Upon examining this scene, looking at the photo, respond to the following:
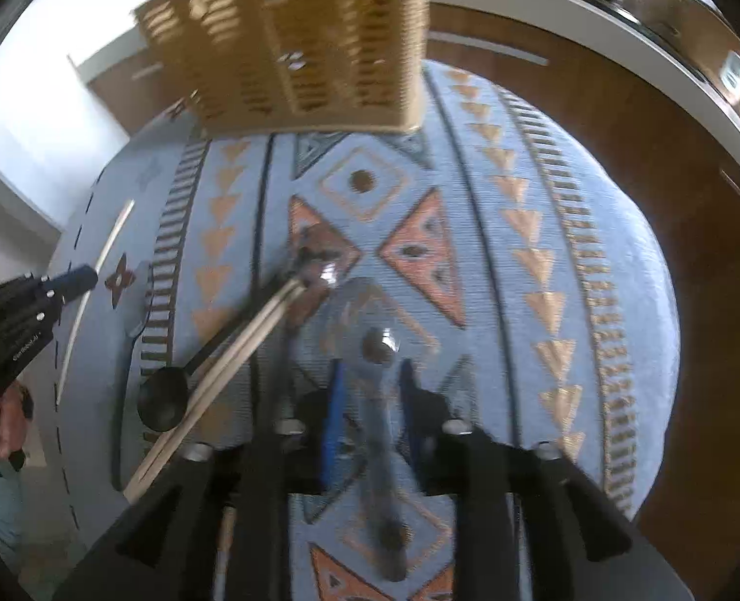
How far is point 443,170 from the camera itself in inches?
7.00

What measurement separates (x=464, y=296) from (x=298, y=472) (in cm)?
11.9

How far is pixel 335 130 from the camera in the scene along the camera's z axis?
19.2cm

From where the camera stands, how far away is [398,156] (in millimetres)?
183

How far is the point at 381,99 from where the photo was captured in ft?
0.535

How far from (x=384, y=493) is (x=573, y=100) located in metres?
0.446

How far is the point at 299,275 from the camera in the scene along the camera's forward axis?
163mm

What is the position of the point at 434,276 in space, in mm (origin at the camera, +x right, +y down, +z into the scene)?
(34, -13, 158)

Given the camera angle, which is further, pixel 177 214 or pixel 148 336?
pixel 177 214

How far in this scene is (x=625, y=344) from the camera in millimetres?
138

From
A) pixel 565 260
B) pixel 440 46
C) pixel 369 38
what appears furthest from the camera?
pixel 440 46

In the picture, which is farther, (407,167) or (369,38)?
(407,167)

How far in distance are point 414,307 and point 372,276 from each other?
0.028 m

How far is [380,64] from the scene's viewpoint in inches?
5.37

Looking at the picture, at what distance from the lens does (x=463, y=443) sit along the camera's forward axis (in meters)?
0.075

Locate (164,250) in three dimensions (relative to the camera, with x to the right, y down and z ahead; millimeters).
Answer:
(-146, -35, 176)

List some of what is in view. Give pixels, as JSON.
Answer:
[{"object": "clear plastic spoon", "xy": [374, 371]}]

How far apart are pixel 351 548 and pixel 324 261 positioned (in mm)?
159
